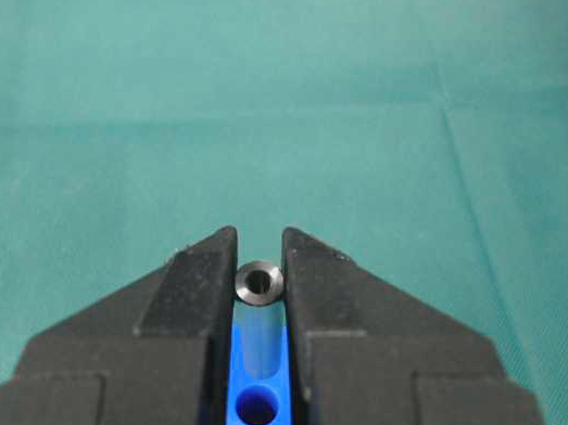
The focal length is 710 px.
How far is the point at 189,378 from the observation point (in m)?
0.087

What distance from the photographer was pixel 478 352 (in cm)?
9.0

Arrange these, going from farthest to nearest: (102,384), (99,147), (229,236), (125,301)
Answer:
(99,147) → (229,236) → (125,301) → (102,384)

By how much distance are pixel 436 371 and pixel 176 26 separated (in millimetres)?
331

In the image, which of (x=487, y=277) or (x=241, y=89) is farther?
(x=241, y=89)

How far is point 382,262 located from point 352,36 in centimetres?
14.1

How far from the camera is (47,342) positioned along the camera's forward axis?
89mm

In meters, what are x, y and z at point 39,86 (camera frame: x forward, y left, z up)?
(0.356, 0.124, 0.064)

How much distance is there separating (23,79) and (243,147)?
4.79 inches

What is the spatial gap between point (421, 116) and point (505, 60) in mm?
63

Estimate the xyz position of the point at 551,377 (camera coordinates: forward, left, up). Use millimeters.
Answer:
(278, -104, -65)

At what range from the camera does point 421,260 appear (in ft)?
1.004

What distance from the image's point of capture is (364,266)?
30.3 cm

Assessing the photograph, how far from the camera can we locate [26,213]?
0.312 metres

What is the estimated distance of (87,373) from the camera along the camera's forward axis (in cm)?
8.2

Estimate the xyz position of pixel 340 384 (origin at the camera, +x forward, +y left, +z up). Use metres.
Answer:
(0.086, -0.007, -0.021)

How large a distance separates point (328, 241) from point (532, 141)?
117 millimetres

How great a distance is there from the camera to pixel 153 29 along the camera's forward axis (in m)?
0.381

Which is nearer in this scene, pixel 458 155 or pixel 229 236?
pixel 229 236

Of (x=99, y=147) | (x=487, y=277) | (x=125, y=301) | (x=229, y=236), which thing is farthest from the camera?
(x=99, y=147)

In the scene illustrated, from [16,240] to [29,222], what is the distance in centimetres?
1.0

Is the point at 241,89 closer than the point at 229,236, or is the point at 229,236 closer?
the point at 229,236

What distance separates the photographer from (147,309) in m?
0.101
